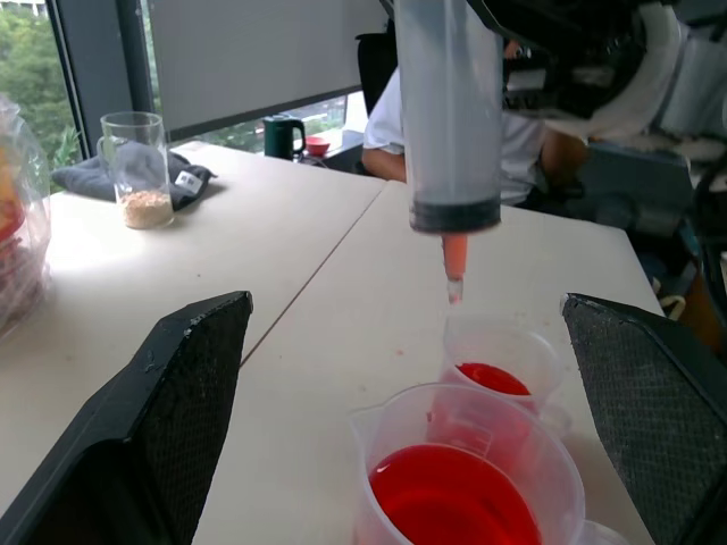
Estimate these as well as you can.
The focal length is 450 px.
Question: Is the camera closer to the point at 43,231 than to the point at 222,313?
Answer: Nope.

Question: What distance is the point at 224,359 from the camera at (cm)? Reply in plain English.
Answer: The z-distance from the camera to the point at 224,359 is 8.4 centimeters.

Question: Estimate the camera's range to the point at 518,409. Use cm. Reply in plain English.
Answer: In camera coordinates, the point at 518,409 has a depth of 21.8 centimeters.

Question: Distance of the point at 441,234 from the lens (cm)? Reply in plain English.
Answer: From where the picture was taken, the point at 441,234 is about 21.4 centimeters away.

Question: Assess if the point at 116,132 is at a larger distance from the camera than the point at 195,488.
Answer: Yep.

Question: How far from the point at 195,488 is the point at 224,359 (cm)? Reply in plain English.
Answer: Between the point at 224,359 and the point at 195,488, the distance is 2.3 centimeters.

